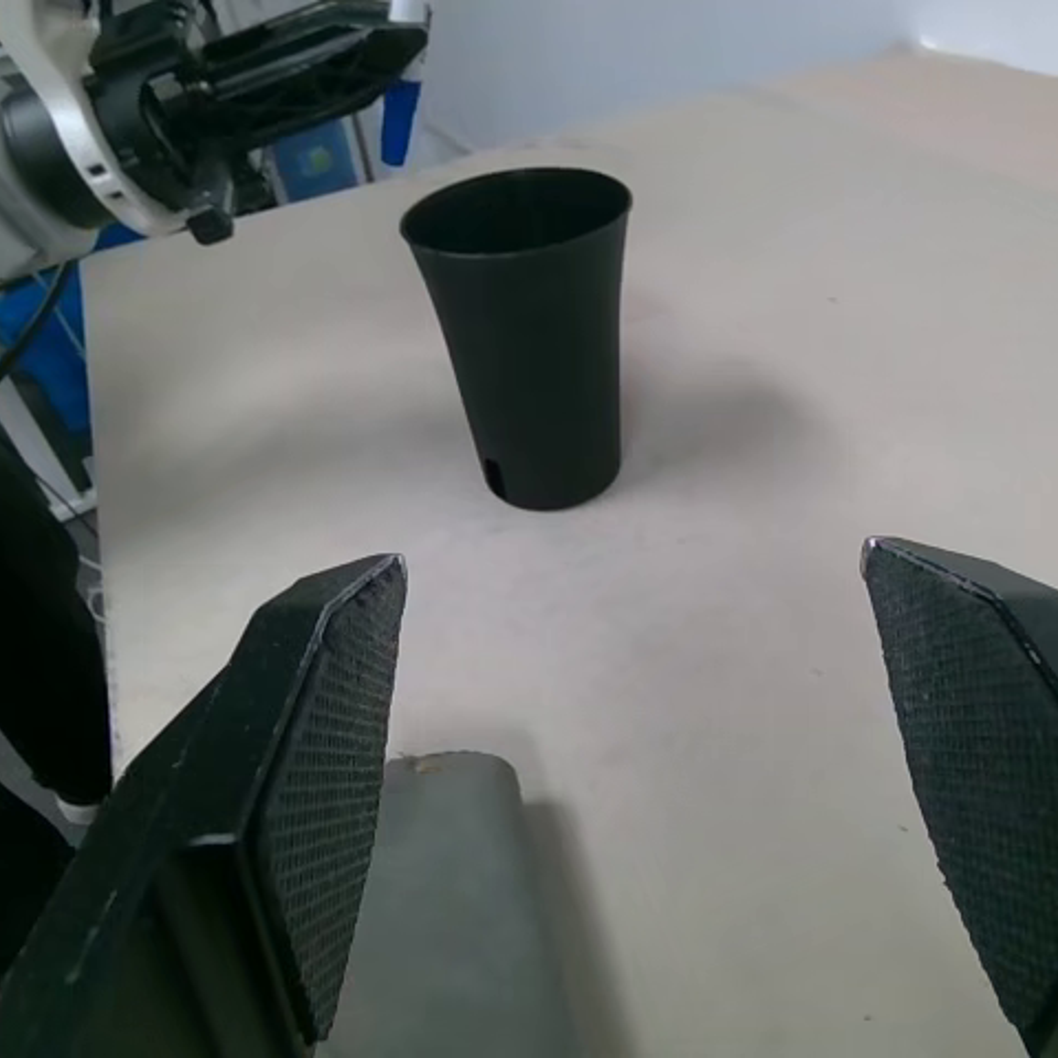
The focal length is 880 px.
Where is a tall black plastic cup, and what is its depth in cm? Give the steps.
Position in the image: (549, 424)
Opposite edges: (501, 173), (608, 484)
Span in the image = sqrt((608 - 501)**2 + (484 - 173)**2) = 329 px
Actual span ~ 12.4 cm
Distance = focal length * actual span / span in the image = 880 * 12.4 / 329 = 33.2 cm
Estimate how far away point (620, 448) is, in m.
0.36
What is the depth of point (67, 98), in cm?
27.7
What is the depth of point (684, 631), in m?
0.29
